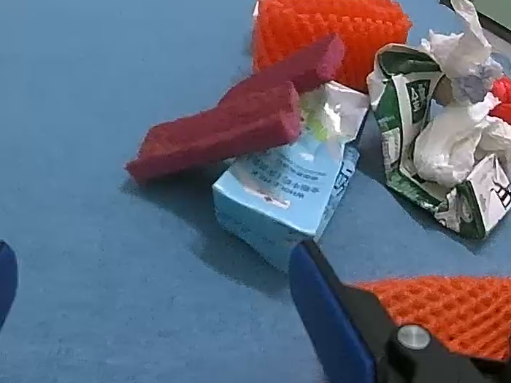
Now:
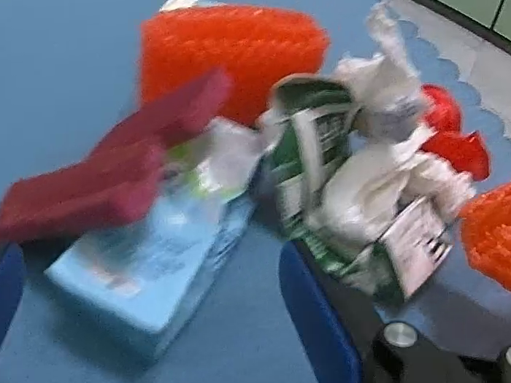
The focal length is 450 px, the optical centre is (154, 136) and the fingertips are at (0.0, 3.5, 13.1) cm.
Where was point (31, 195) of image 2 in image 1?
[174, 134]
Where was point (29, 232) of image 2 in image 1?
[180, 162]
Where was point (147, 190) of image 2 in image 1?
[295, 122]
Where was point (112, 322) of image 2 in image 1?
[267, 232]
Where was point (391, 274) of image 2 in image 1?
[472, 212]
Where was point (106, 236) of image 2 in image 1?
[255, 163]
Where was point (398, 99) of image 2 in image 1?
[476, 64]
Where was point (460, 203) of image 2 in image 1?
out of view
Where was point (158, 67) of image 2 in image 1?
[277, 35]
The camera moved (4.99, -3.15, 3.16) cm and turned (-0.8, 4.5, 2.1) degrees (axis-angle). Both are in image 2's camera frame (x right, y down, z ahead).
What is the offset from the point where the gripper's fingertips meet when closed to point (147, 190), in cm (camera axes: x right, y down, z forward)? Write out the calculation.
Match in image 1: (295, 122)
Lens distortion: small
With the camera's turn undone = (295, 122) rotated by (0.8, -4.5, -2.1) degrees = (256, 112)
Shift in x = 256 − 147 = 109 px
Pixels from centre = 256 − 154 = 102 px
Depth = (focal length × move right − pixels from centre × move ahead) / shift = (450 × 4.99 − 102 × 3.16) / 109 = (2245.5 − 322.32) / 109 = 1923.18 / 109 = 17.6 cm
Right of the camera = (x − centre x) × depth / focal length = (147 − 154) × 17.6 / 450 = -0.3 cm
Down from the camera = (y − centre y) × depth / focal length = (190 − 136) × 17.6 / 450 = 2.1 cm
From the fingertips = (right, down, depth) − fingertips = (-0.3, 2.1, 17.6) − (0.0, 3.5, 13.1) = (-0.3, -1.4, 4.5) cm
Between the fingers? no
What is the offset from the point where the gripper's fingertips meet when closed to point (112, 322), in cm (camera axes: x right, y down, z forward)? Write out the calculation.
Match in image 1: (267, 232)
Lens distortion: large, but it has little effect on this depth
With the camera's turn undone = (267, 232) rotated by (0.8, -4.5, -2.1) degrees = (233, 220)
Shift in x = 233 − 112 = 121 px
Pixels from centre = 233 − 154 = 79 px
Depth = (focal length × move right − pixels from centre × move ahead) / shift = (450 × 4.99 − 79 × 3.16) / 121 = (2245.5 − 249.64) / 121 = 1995.86 / 121 = 16.5 cm
Right of the camera ≈ -1.7 cm
Down from the camera ≈ 7.3 cm
From the fingertips = (right, down, depth) − fingertips = (-1.7, 7.3, 16.5) − (0.0, 3.5, 13.1) = (-1.7, 3.8, 3.4) cm
Between the fingers? no
